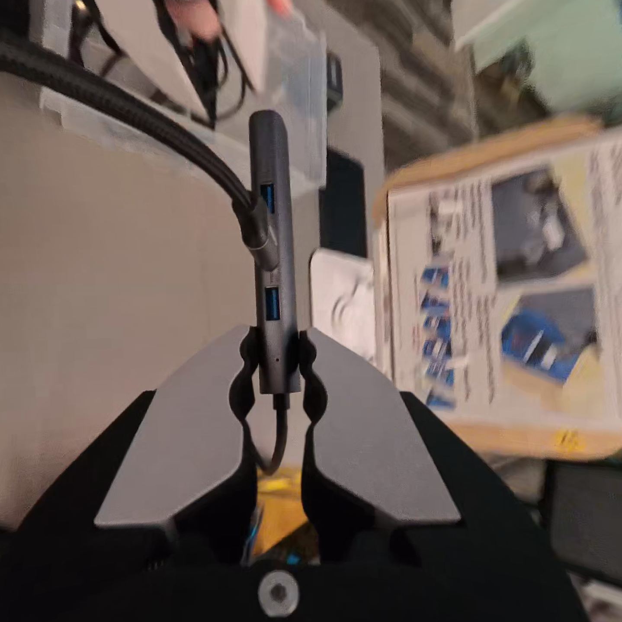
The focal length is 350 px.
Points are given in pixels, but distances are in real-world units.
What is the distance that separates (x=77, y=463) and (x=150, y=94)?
482 millimetres

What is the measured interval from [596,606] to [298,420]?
180.52 inches

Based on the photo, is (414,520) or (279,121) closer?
(414,520)

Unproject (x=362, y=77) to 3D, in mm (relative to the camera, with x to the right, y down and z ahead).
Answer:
(92, -435, 739)

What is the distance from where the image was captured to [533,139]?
1.349ft

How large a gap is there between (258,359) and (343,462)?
63mm

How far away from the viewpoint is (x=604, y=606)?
3150 mm

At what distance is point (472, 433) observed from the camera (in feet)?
1.245

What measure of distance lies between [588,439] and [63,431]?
50.2 centimetres

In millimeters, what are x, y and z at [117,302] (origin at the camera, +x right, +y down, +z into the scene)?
(-211, -5, 364)

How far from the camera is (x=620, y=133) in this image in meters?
0.378

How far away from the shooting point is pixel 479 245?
0.414 metres

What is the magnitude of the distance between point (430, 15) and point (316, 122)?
3.015m

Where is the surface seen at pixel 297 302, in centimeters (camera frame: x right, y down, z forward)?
(-2.5, -0.6, 53.4)

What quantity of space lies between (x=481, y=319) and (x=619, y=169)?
0.579 ft

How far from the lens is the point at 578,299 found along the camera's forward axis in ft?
1.190

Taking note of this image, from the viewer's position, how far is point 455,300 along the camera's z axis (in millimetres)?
413

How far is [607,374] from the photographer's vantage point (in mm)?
341

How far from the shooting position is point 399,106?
2312mm
